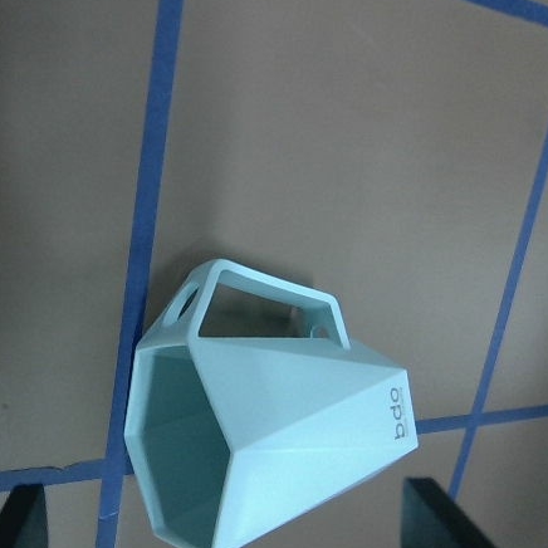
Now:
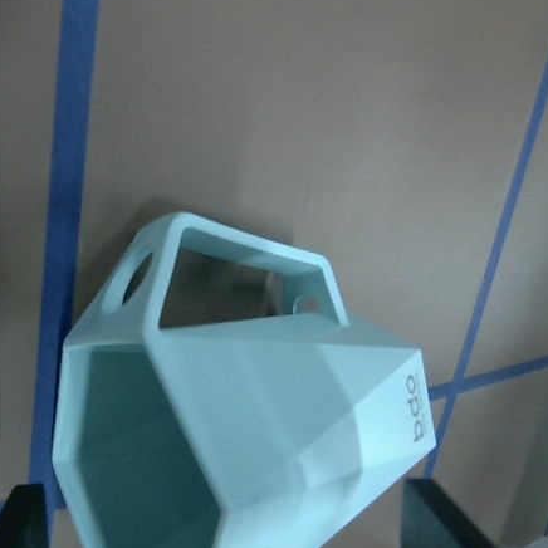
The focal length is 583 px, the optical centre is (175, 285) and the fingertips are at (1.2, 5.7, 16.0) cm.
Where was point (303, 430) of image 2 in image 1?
[297, 412]
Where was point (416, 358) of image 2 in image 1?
[402, 376]
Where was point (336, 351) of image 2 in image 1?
[332, 363]
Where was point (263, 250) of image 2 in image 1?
[284, 289]
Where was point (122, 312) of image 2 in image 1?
[175, 325]
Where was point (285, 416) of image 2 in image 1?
[285, 402]
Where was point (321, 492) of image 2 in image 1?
[309, 458]
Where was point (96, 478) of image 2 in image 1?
[155, 451]
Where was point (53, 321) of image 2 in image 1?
[129, 331]
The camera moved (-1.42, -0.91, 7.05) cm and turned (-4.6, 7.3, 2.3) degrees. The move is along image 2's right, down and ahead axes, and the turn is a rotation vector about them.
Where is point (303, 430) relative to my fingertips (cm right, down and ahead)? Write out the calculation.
Same point in image 1: (297, 412)
Lens distortion: small
With the camera's turn undone = (297, 412) rotated by (4.6, -7.3, -2.3) degrees = (224, 358)
Shift in x = 224 - 303 = -79 px
Pixels from centre = 224 - 175 = 49 px
Depth = (focal length * move right - pixels from centre * move ahead) / shift = (583 * (-1.42) - 49 * 7.05) / (-79) = (-827.86 - 345.45) / (-79) = -1173.31 / (-79) = 14.9 cm
Right of the camera = (x - centre x) * depth / focal length = (303 - 175) * 14.9 / 583 = 3.3 cm
Down from the camera = (y - centre y) * depth / focal length = (430 - 285) * 14.9 / 583 = 3.7 cm
Offset = (right, down, depth) - fingertips = (3.3, 3.7, 14.9) - (1.2, 5.7, 16.0) = (2.1, -2.0, -1.1) cm
Between the fingers? no
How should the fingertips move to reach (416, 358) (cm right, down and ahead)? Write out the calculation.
Same point in image 1: (402, 376)
Lens distortion: small
With the camera's turn undone = (402, 376) rotated by (4.6, -7.3, -2.3) degrees = (321, 319)
Shift in x = 321 - 416 = -95 px
Pixels from centre = 321 - 175 = 146 px
Depth = (focal length * move right - pixels from centre * move ahead) / shift = (583 * (-1.42) - 146 * 7.05) / (-95) = (-827.86 - 1029.3) / (-95) = -1857.16 / (-95) = 19.5 cm
Right of the camera = (x - centre x) * depth / focal length = (416 - 175) * 19.5 / 583 = 8.1 cm
Down from the camera = (y - centre y) * depth / focal length = (358 - 285) * 19.5 / 583 = 2.4 cm
Offset = (right, down, depth) - fingertips = (8.1, 2.4, 19.5) - (1.2, 5.7, 16.0) = (6.9, -3.3, 3.5) cm
Between the fingers? no
